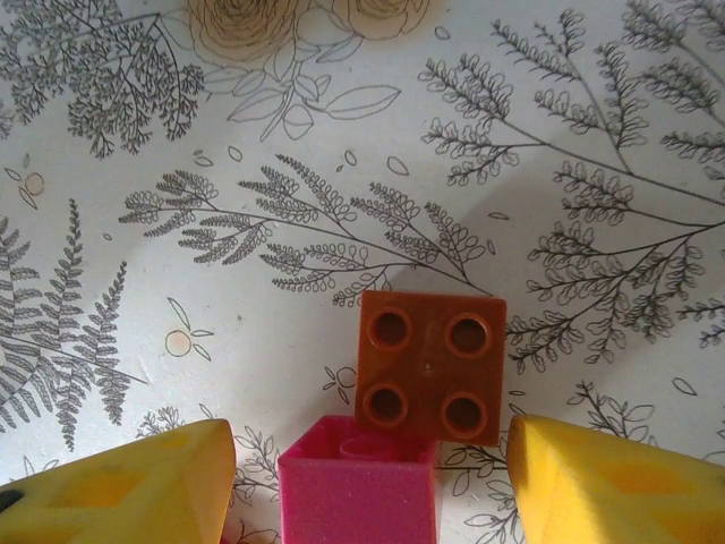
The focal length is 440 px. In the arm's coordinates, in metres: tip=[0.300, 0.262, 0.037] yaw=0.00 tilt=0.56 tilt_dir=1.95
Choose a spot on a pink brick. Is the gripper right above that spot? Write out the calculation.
Pink brick: pixel (360, 483)
Where the gripper would land: (371, 440)
Gap right in the picture ≈ 0.000 m
Gap up in the picture ≈ -0.006 m
Picture right, in the arm's axes = (cos(yaw), sin(yaw)) = (cos(0.00), sin(0.00)) = (1.000, 0.000)
Picture up, in the arm's axes = (-sin(yaw), cos(yaw)) = (0.000, 1.000)
Move = gap right * picture right + gap up * picture up = 0.000 * (1.000, 0.000) + (-0.006) * (0.000, 1.000) = (0.000, -0.006) m
New position = tip + move = (0.300, 0.262) + (0.000, -0.006) = (0.300, 0.256) m
Length of the move = sqrt(0.000^2 + (-0.006)^2) = 0.006 m
Lined up (within 0.02 m)? 0.006 < 0.02, so yes
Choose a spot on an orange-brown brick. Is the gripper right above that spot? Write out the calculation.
Orange-brown brick: pixel (432, 365)
Where the gripper would land: (371, 440)
Gap right in the picture ≈ 0.013 m
Gap up in the picture ≈ 0.015 m
Picture right, in the arm's axes = (cos(yaw), sin(yaw)) = (cos(0.00), sin(0.00)) = (1.000, 0.000)
Picture up, in the arm's axes = (-sin(yaw), cos(yaw)) = (0.000, 1.000)
Move = gap right * picture right + gap up * picture up = 0.013 * (1.000, 0.000) + 0.015 * (0.000, 1.000) = (0.013, 0.015) m
New position = tip + move = (0.300, 0.262) + (0.013, 0.015) = (0.313, 0.277) m
Length of the move = sqrt(0.013^2 + 0.015^2) = 0.01985 m
Lined up (within 0.02 m)? 0.01985 < 0.02, so yes
